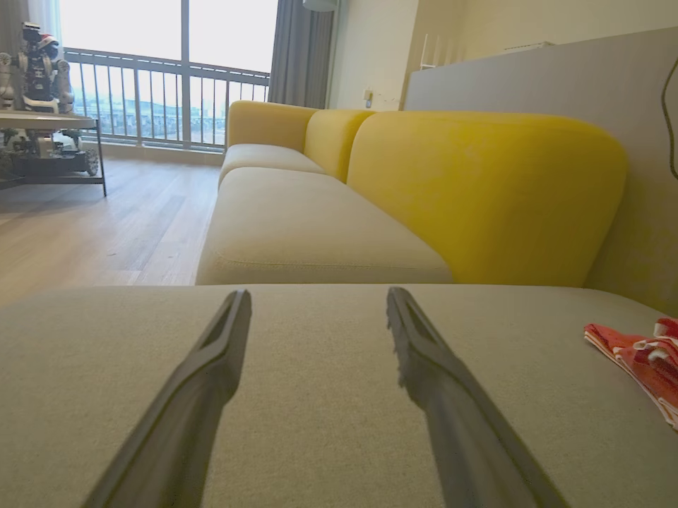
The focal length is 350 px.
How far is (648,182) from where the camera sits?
744mm

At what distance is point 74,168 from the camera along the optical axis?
2333 mm

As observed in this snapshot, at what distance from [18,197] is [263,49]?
2744 mm

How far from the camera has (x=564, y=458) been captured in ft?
0.91

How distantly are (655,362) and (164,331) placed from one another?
0.52 metres

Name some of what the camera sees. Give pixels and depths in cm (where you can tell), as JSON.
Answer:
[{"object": "black cable", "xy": [664, 108]}, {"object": "yellow backrest", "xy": [486, 191], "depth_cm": 79.1}, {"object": "side table", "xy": [6, 120], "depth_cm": 148.5}]

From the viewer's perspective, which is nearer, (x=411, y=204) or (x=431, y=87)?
(x=411, y=204)

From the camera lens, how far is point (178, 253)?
146.2 centimetres

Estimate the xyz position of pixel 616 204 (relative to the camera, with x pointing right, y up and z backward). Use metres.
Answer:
(0.612, 0.108, -0.786)

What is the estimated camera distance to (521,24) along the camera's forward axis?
1507 millimetres

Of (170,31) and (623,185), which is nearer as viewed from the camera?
(623,185)

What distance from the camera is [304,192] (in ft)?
3.94

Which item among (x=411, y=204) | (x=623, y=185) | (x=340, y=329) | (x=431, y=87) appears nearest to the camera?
(x=340, y=329)

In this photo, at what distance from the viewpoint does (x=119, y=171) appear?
9.272 feet

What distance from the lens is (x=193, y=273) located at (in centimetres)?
132.2

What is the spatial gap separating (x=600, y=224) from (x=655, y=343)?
0.53 metres

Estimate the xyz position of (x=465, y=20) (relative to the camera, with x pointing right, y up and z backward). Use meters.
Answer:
(0.666, 1.237, -1.886)

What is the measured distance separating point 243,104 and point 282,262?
2.53 metres
